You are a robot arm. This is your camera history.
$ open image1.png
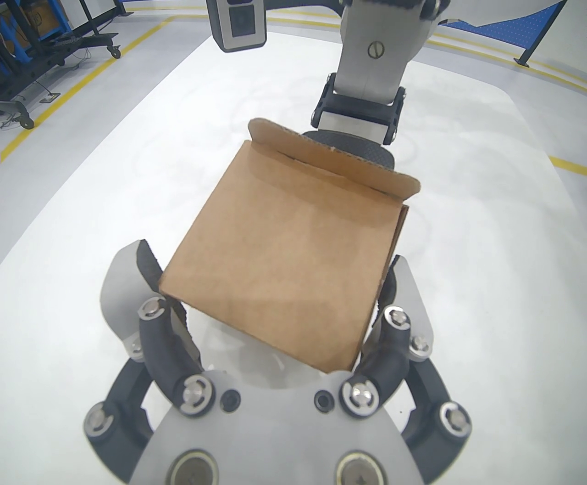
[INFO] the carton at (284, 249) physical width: 8.9 centimetres.
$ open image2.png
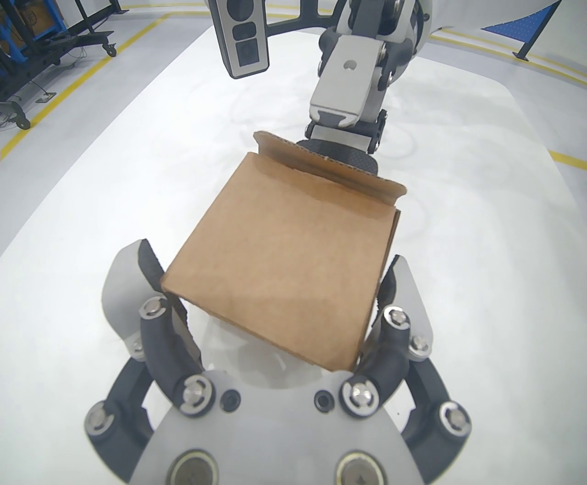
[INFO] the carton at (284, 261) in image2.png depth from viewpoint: 9.3 centimetres.
